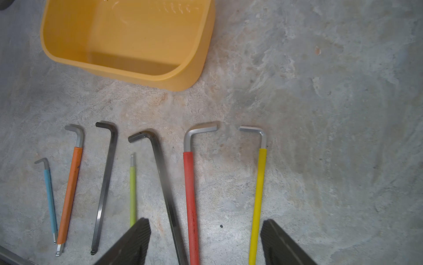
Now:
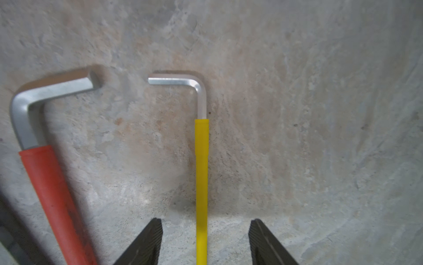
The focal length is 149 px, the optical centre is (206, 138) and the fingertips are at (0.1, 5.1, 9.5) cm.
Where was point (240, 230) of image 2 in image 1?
[282, 221]
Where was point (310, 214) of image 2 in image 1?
[336, 223]
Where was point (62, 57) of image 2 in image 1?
[204, 117]
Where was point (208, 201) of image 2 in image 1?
[262, 195]
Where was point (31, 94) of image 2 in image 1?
[193, 130]
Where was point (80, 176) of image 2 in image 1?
[199, 168]
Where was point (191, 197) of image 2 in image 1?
[252, 191]
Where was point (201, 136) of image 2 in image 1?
[261, 157]
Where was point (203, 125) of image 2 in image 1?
[263, 152]
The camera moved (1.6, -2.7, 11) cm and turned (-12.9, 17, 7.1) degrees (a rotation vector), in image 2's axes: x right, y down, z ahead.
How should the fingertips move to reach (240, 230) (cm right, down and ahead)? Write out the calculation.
Match in image 1: (282, 221)
Lens distortion: small
Corrected for the turn = (282, 221) rotated by (12.9, -17, -7.1) degrees = (234, 170)
Shift in y = 170 - 230 = -60 px
Pixels from centre = 170 - 138 = 32 px
Depth = (focal length * move down - pixels from centre * move ahead) / shift = (149 * (-2.7) - 32 * 11) / (-60) = (-402.3 - 352) / (-60) = -754.3 / (-60) = 12.6 cm
Right of the camera: about 2.9 cm
Down from the camera: about 7.2 cm
From the fingertips = (right, down, depth) - fingertips = (2.9, 7.2, 12.6) - (0.1, 5.1, 9.5) = (2.8, 2.1, 3.1) cm
Between the fingers? no
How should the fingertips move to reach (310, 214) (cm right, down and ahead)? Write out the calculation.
Match in image 1: (336, 223)
Lens distortion: small
Corrected for the turn = (336, 223) rotated by (12.9, -17, -7.1) degrees = (272, 163)
Shift in y = 163 - 214 = -51 px
Pixels from centre = 163 - 138 = 25 px
Depth = (focal length * move down - pixels from centre * move ahead) / shift = (149 * (-2.7) - 25 * 11) / (-51) = (-402.3 - 275) / (-51) = -677.3 / (-51) = 13.3 cm
Right of the camera: about 9.4 cm
Down from the camera: about 6.3 cm
From the fingertips = (right, down, depth) - fingertips = (9.4, 6.3, 13.3) - (0.1, 5.1, 9.5) = (9.3, 1.2, 3.8) cm
Between the fingers? no
